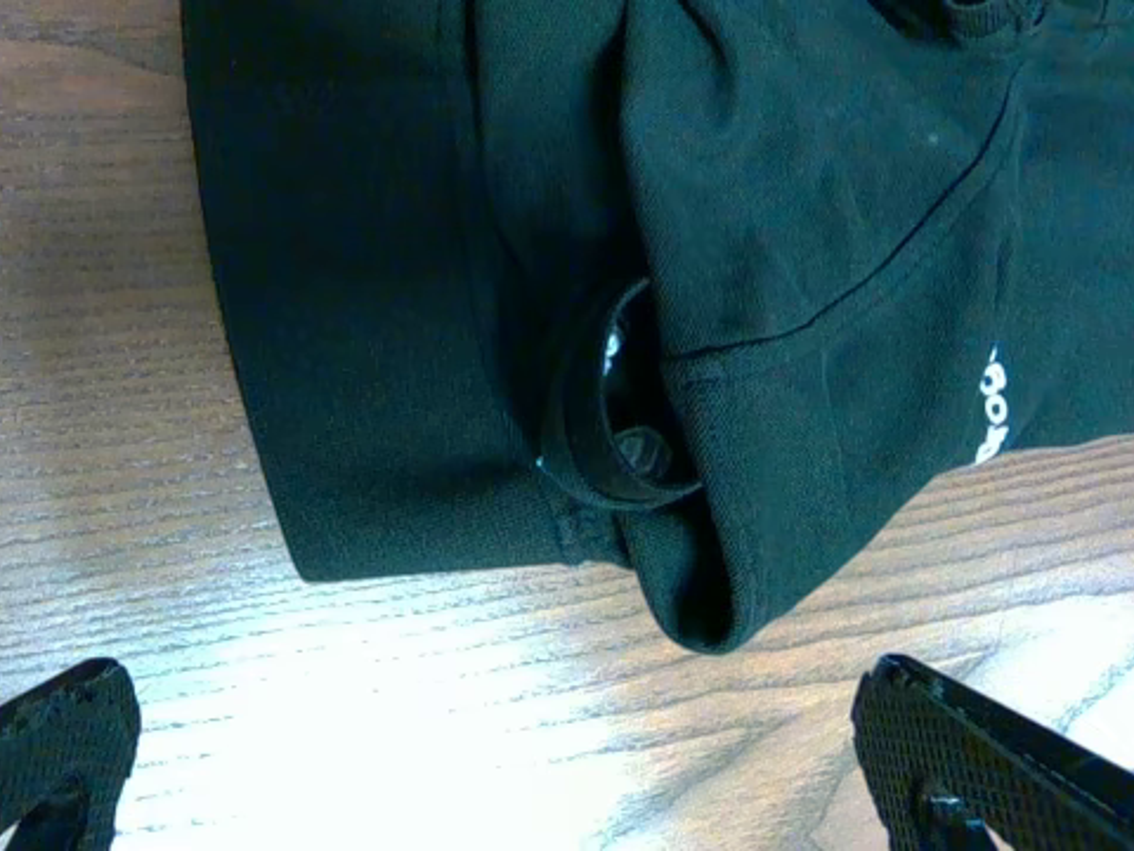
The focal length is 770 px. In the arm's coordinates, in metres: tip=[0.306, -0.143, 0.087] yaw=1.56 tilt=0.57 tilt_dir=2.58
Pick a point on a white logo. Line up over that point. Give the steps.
White logo: pixel (995, 379)
Going straight down, the gripper lands at: (372, 575)
Error right in the image ≈ 0.179 m
Error up in the image ≈ 0.052 m
Image right, in the arm's axes = (cos(yaw), sin(yaw)) = (cos(1.56), sin(1.56)) = (0.011, 1.000)
Image up, in the arm's axes = (-sin(yaw), cos(yaw)) = (-1.000, 0.011)
Move = error right · image right + error up · image up = 0.179 · (0.011, 1.000) + 0.052 · (-1.000, 0.011) = (-0.050, 0.180) m
Goal = tip + move = (0.306, -0.143) + (-0.050, 0.180) = (0.256, 0.037) m
Length of the move = √((-0.050)² + 0.180²) = 0.187 m
Lined up before moving (within 0.02 m)? 0.187 ≥ 0.02, so no
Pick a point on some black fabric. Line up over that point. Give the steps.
Black fabric: pixel (910, 187)
Going straight down, the gripper lands at: (372, 575)
Error right in the image ≈ 0.152 m
Error up in the image ≈ 0.107 m
Image right, in the arm's axes = (cos(yaw), sin(yaw)) = (cos(1.56), sin(1.56)) = (0.011, 1.000)
Image up, in the arm's axes = (-sin(yaw), cos(yaw)) = (-1.000, 0.011)
Move = error right · image right + error up · image up = 0.152 · (0.011, 1.000) + 0.107 · (-1.000, 0.011) = (-0.105, 0.153) m
Goal = tip + move = (0.306, -0.143) + (-0.105, 0.153) = (0.201, 0.010) m
Length of the move = √((-0.105)² + 0.153²) = 0.186 m
Lined up before moving (within 0.02 m)? 0.186 ≥ 0.02, so no
